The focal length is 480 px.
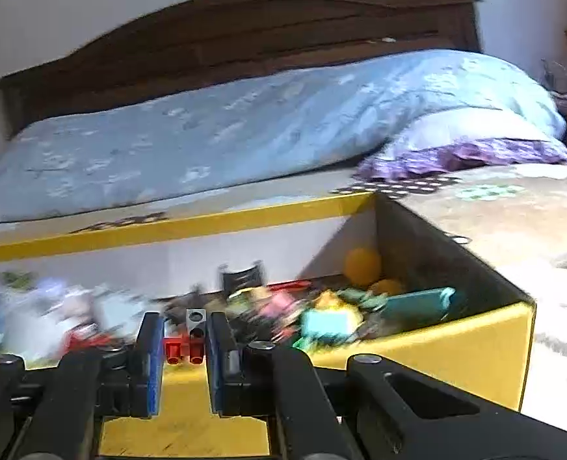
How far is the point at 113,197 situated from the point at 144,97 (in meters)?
0.775

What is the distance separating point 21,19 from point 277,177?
1568 mm

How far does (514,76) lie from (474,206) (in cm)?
75.1

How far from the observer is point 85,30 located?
186.3 cm

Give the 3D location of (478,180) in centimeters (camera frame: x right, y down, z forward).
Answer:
(39.4, -9.2, 91.0)

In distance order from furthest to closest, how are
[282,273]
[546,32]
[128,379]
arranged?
[546,32], [282,273], [128,379]

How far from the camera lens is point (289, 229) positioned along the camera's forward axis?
518mm

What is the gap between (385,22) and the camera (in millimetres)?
1792

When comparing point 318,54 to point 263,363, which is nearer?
point 263,363

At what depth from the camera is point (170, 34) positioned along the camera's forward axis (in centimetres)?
182.0

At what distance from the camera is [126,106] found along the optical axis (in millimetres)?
1701

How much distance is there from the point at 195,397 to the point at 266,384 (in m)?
0.118

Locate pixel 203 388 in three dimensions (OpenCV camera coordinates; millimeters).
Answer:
(-33, 69, 199)

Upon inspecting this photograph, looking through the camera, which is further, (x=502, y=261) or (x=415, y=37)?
(x=415, y=37)

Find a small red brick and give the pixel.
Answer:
(181,351)

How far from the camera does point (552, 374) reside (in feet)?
0.946

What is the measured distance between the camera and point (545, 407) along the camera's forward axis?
0.258 metres

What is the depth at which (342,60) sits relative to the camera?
181.8cm
